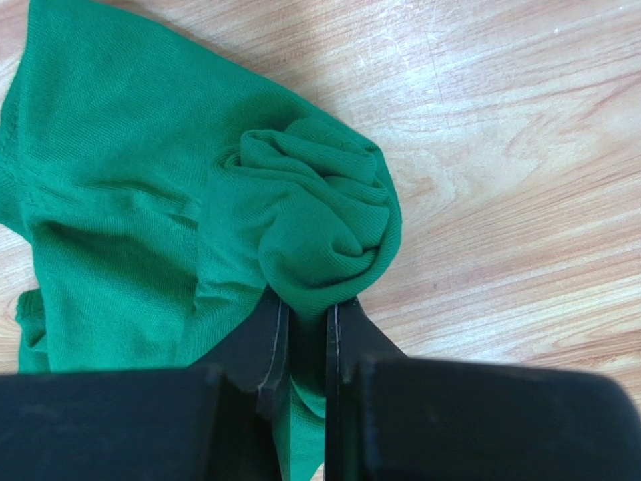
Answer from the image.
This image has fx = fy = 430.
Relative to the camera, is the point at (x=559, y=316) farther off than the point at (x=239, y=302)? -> Yes
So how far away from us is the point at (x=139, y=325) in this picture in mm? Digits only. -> 164
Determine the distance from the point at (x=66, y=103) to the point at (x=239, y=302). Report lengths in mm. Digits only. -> 88
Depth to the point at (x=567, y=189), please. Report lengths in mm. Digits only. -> 162
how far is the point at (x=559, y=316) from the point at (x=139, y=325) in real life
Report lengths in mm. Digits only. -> 177
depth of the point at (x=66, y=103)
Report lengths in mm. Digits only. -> 138
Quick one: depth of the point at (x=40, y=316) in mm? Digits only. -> 178
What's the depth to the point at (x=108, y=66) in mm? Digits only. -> 134
